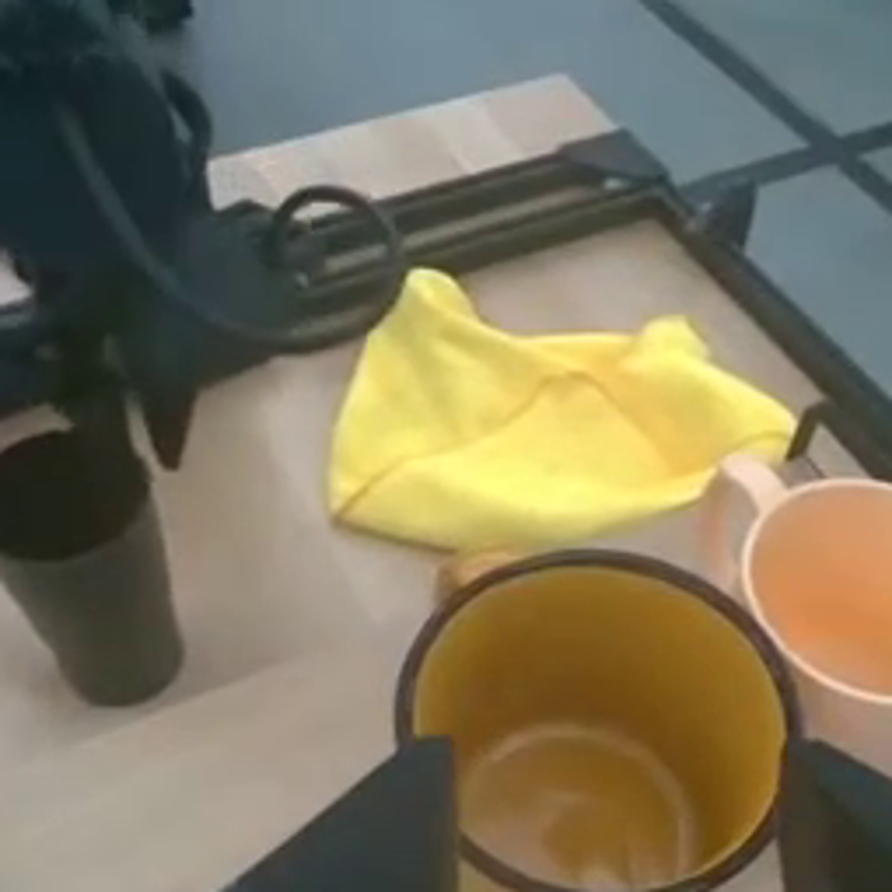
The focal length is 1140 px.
Now determine: the black cup at column 82, row 557 or the amber mug at column 592, row 767, which is farther from the camera? The black cup
The black cup at column 82, row 557 width? Answer in millimeters. Write numbers in words. Seventy-three millimetres
Longest side of the black cup at column 82, row 557 — how long? Answer in millimeters. Write numbers in words. One hundred forty-one millimetres
